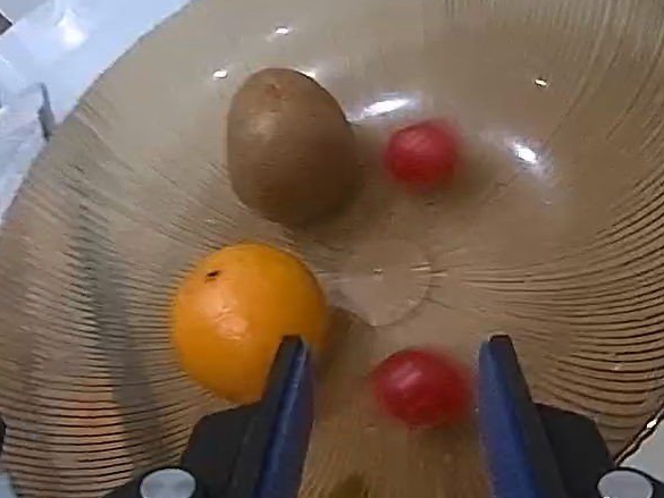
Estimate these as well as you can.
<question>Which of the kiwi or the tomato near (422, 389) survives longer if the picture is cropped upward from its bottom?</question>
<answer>the kiwi</answer>
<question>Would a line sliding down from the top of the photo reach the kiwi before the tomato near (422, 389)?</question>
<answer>yes</answer>
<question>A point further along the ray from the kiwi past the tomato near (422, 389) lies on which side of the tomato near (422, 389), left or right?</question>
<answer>right</answer>
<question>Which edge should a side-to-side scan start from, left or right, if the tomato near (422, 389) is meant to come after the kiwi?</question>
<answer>left</answer>
